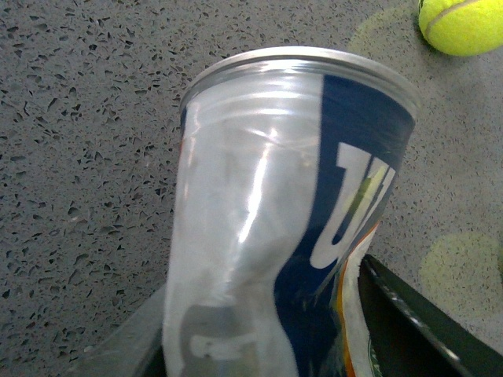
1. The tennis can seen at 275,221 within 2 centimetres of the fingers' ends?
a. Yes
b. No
b
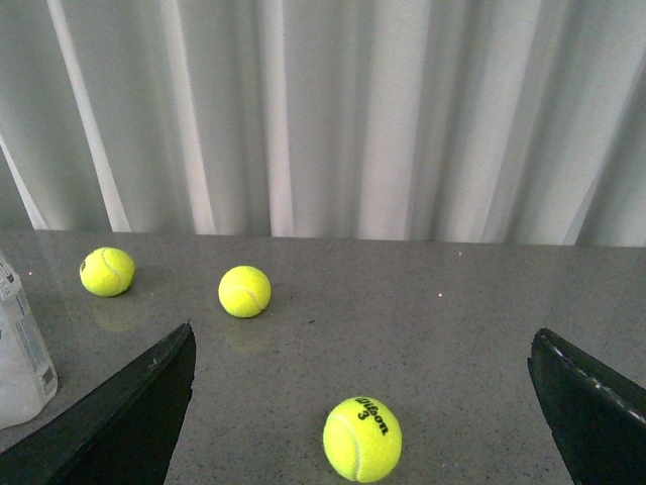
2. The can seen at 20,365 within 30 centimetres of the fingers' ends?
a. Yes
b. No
b
